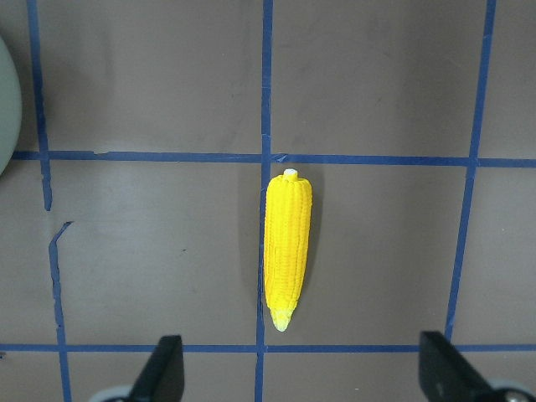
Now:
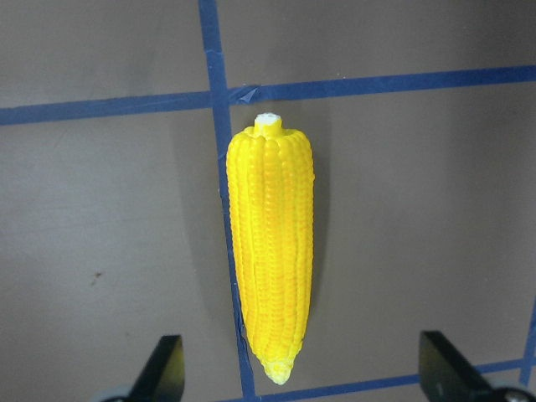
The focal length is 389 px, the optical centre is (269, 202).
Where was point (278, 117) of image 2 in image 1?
[296, 171]
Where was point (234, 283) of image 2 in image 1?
[261, 265]
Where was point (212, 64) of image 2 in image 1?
[264, 141]
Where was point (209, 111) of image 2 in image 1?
[260, 165]
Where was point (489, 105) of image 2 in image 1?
[415, 176]
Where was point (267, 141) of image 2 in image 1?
[289, 182]
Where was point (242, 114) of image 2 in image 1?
[277, 168]
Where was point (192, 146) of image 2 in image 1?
[248, 182]
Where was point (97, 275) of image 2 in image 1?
[183, 250]
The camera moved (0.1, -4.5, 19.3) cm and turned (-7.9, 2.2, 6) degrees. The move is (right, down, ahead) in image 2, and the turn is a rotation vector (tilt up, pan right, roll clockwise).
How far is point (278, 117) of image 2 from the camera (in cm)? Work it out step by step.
Match in image 1: (296, 171)
Lens distortion: small
With the camera's turn undone = (296, 171) rotated by (7.9, -2.2, -6) degrees = (275, 114)
Shift in x = 275 - 278 = -3 px, too small to triangulate
Depth by eye ≈ 21.0 cm
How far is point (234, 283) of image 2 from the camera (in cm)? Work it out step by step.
Match in image 1: (261, 265)
Lens distortion: small
With the camera's turn undone = (261, 265) rotated by (7.9, -2.2, -6) degrees = (250, 212)
Shift in y = 212 - 283 = -71 px
Pixels from centre = 212 - 202 = 10 px
Depth = (focal length · move down - pixels from centre · move ahead) / shift = (389 · (-4.5) - 10 · 19.3) / (-71) = (-1750.5 - 193) / (-71) = -1943.5 / (-71) = 27.4 cm
